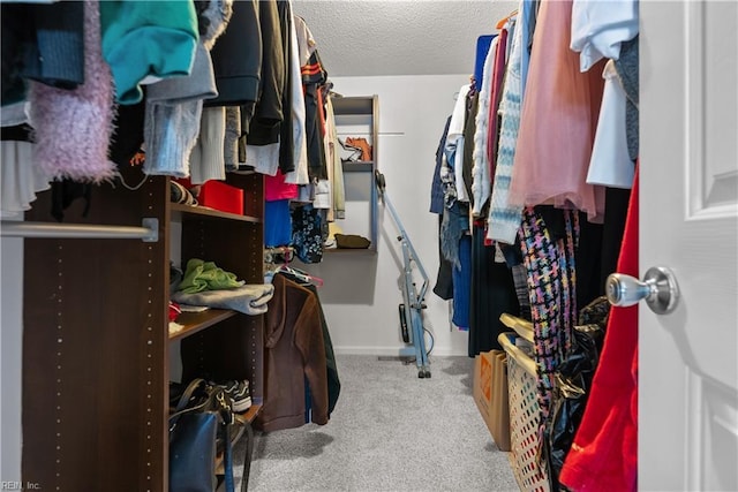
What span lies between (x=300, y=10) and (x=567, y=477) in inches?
94.0

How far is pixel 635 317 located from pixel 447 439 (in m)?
1.23

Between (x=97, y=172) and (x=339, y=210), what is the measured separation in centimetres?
182

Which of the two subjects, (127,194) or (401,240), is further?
(401,240)

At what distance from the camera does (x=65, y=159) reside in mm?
505

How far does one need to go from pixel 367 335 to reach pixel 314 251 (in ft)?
3.43

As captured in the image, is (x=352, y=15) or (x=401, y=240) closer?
(x=352, y=15)

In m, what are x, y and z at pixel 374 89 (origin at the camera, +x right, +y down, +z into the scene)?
(0.04, -1.20, 2.80)

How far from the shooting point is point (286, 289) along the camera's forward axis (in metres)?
1.55

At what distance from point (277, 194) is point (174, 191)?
604 millimetres

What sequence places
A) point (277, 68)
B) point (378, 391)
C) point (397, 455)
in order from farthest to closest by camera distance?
point (378, 391), point (397, 455), point (277, 68)

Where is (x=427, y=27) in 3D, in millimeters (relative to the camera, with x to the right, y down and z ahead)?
(352, -1324, 2217)

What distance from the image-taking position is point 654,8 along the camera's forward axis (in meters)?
0.45

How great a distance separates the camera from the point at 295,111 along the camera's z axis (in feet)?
4.09

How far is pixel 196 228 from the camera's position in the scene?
1.53 meters

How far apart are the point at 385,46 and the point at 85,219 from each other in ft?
7.03

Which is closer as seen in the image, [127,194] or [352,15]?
[127,194]

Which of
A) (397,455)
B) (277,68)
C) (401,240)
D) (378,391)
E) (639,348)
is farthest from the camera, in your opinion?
(401,240)

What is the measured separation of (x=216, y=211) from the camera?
1.10 meters

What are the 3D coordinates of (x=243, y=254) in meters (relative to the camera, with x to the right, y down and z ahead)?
(-0.51, 0.03, 1.51)

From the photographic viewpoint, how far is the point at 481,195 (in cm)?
120

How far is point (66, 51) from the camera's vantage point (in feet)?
1.50

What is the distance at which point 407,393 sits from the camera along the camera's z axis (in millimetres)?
2027
